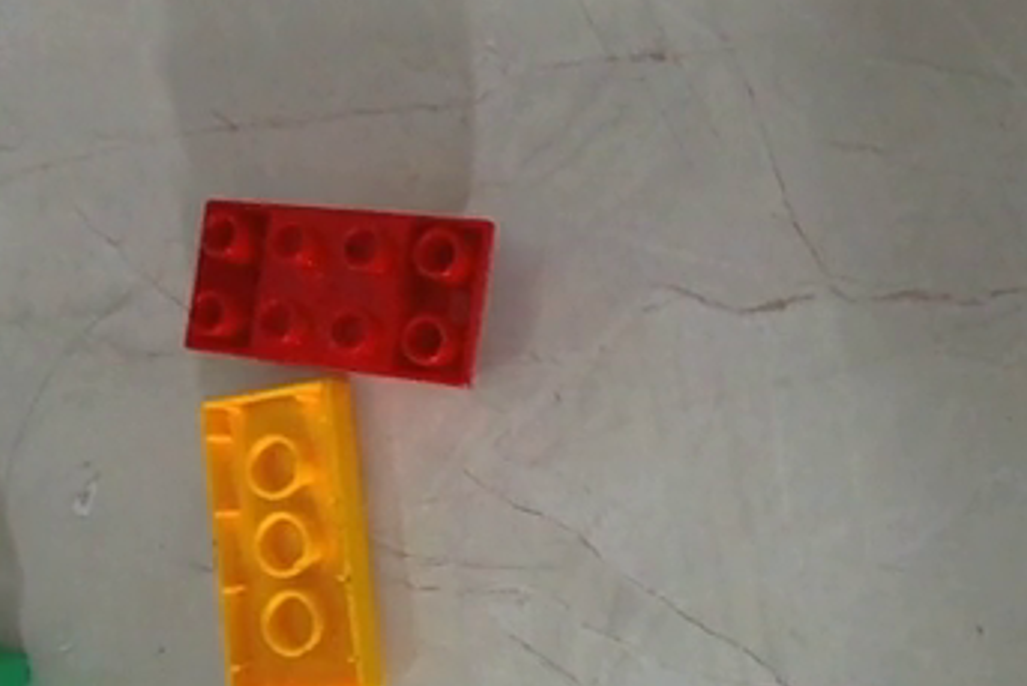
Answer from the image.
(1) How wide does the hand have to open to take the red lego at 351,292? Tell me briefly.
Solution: Just about 30 mm.
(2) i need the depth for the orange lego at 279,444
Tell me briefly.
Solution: Depth: 246 mm.
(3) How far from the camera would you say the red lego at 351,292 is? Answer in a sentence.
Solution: The camera is 229 mm from the red lego at 351,292.
